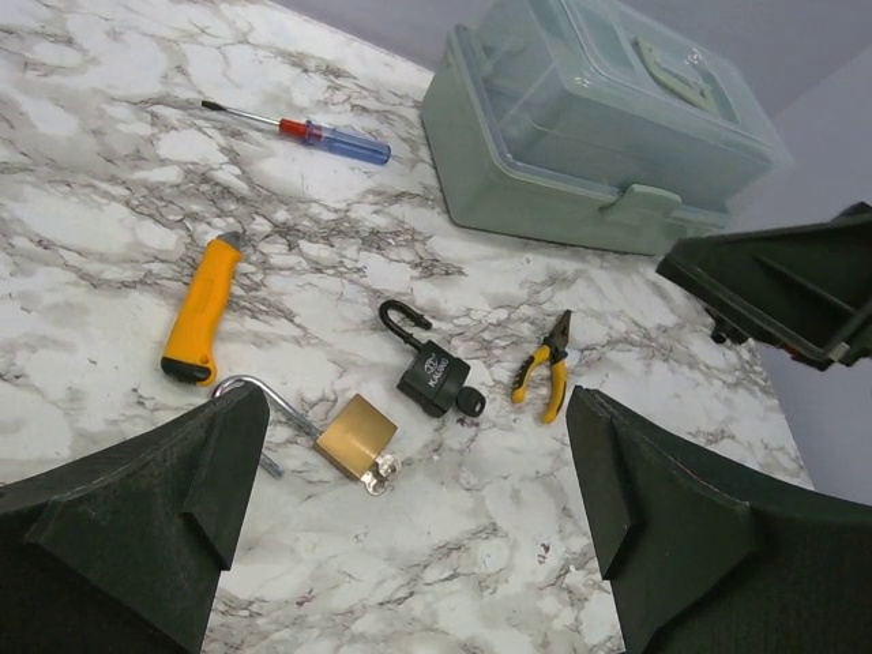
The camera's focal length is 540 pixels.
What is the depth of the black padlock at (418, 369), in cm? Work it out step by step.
Physical size ≈ 5.3 cm
Endpoints: (399, 387), (442, 349)
Apparent size = √((442 − 399)² + (387 − 349)²) = 57 px
Depth = focal length × physical size ÷ apparent size = 540 × 5.3 ÷ 57 = 50.2 cm
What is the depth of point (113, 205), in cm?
41.6
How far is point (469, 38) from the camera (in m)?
0.572
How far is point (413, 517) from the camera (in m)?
0.430
